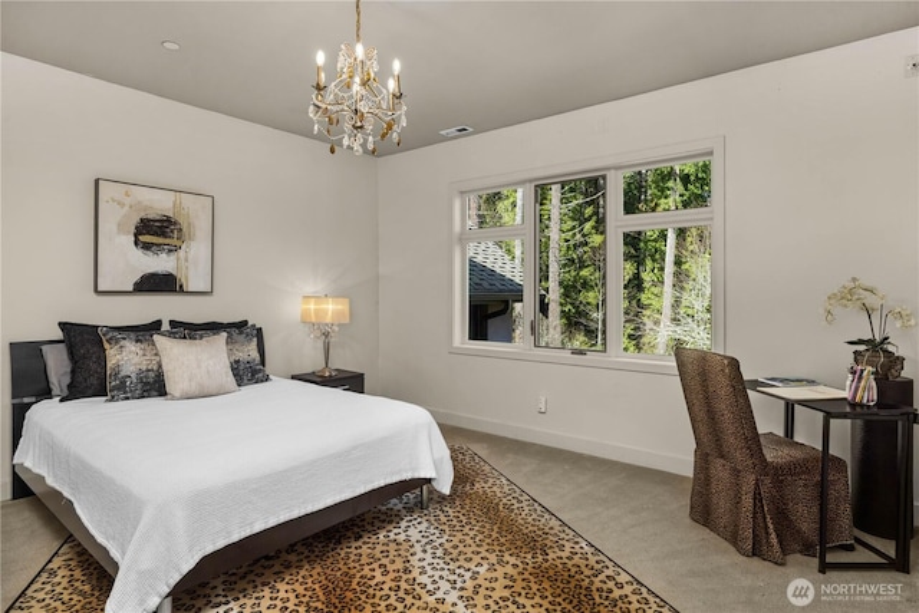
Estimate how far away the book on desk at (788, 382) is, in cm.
294.6
